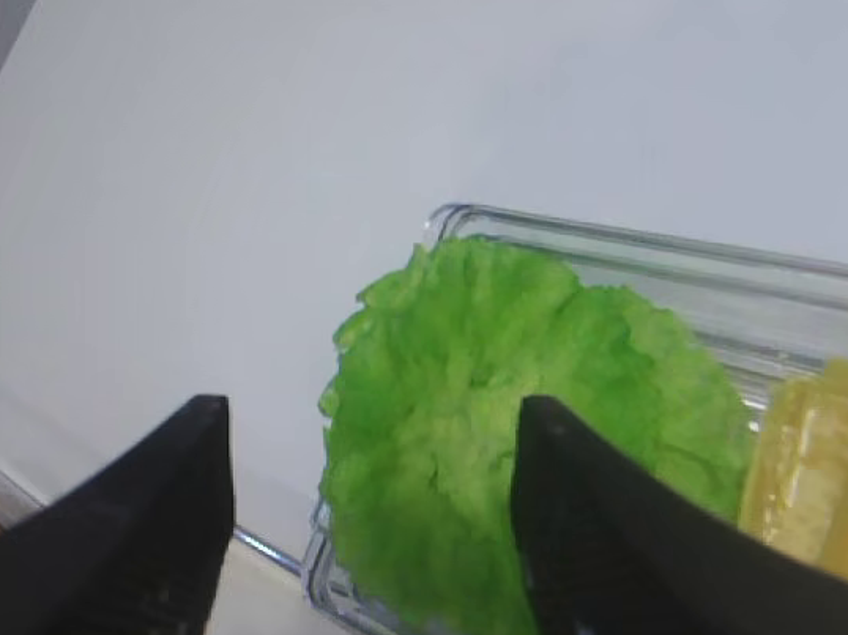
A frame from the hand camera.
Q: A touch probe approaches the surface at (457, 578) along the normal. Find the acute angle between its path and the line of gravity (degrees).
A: 37
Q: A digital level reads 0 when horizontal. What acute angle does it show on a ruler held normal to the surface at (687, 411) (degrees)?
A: 82
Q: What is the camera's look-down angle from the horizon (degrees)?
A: 55
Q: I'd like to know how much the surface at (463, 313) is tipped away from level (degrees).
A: 70
